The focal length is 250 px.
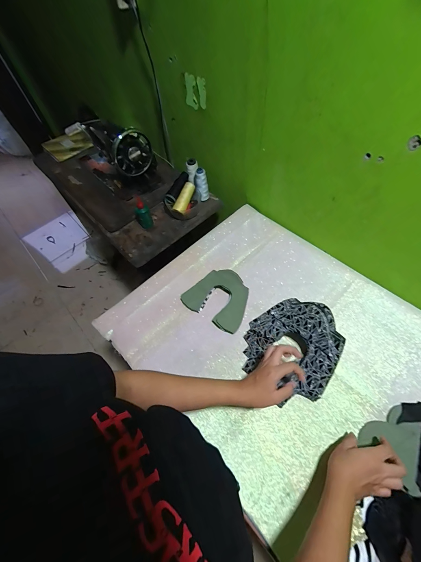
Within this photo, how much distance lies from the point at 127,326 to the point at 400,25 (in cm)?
73.9

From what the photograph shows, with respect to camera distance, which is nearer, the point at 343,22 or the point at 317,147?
the point at 343,22

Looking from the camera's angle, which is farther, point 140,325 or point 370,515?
point 140,325

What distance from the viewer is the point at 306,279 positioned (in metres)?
0.682

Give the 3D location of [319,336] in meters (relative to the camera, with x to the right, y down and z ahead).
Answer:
(0.228, 0.115, 0.514)

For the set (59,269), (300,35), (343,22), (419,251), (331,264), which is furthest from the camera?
(59,269)

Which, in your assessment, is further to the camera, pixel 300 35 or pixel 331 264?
pixel 331 264

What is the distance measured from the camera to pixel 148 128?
1208 millimetres

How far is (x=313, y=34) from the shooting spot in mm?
431

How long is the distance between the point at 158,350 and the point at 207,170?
0.746 m

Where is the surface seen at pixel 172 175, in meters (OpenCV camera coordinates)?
(-0.158, -0.435, 1.011)

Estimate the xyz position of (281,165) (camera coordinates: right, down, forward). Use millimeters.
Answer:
(192, -312, 663)

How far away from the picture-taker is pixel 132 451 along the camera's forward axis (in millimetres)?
202

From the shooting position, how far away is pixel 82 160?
1.000 metres

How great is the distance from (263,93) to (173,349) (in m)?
0.634

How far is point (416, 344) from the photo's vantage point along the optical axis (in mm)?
566

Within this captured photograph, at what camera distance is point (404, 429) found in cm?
46.9

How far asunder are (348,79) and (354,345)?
539 mm

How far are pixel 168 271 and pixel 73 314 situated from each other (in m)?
1.040

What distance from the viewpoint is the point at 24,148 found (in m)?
2.164

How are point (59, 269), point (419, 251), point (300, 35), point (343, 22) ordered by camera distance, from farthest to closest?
1. point (59, 269)
2. point (419, 251)
3. point (300, 35)
4. point (343, 22)

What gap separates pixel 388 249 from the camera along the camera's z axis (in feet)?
1.901

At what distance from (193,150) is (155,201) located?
0.889ft
